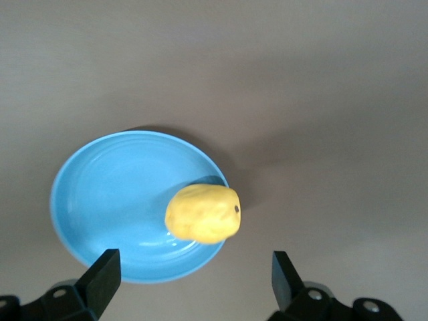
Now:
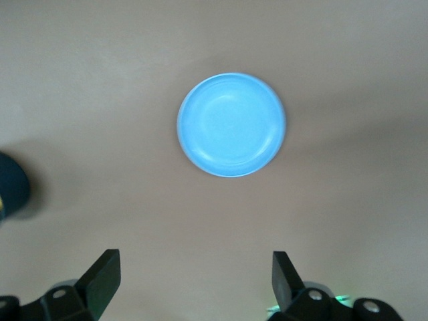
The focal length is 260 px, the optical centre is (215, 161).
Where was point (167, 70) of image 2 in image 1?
[28, 117]
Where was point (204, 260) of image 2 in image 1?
out of view
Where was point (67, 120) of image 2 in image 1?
out of view
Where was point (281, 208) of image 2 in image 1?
[231, 308]
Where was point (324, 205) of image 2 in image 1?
hidden
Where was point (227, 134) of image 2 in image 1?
[145, 218]
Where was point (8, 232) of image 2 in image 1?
out of view
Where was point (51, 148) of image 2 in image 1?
out of view
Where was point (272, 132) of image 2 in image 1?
hidden
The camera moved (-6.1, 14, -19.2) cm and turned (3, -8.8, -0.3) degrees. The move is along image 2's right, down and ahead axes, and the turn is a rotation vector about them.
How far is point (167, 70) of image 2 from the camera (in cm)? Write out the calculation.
In image 1: (28, 117)
Lens distortion: small
With the camera's turn undone = (28, 117) rotated by (-3, 8.8, 0.3) degrees = (84, 133)
Disparity in x = 84 - 167 = -83 px
Pixels from centre = 84 - 215 = -131 px
Depth = (focal length · move right - pixels from centre · move ahead) / disparity = (260 · (-6.1) - (-131) · (-19.2)) / (-83) = (-1586 - 2515.2) / (-83) = -4101.2 / (-83) = 49.4 cm
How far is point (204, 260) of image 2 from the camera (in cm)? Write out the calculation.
In image 1: out of view, so can't triangulate
Estimated depth ≈ 61.7 cm
